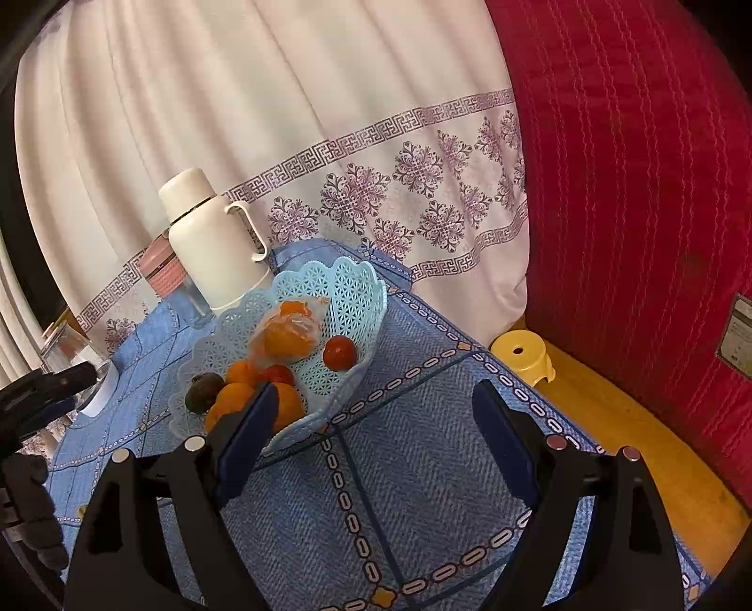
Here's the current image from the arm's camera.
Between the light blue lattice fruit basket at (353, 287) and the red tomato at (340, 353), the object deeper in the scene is the light blue lattice fruit basket.
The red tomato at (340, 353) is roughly 1.0 inches across.
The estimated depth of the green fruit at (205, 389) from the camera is 7.9 inches.
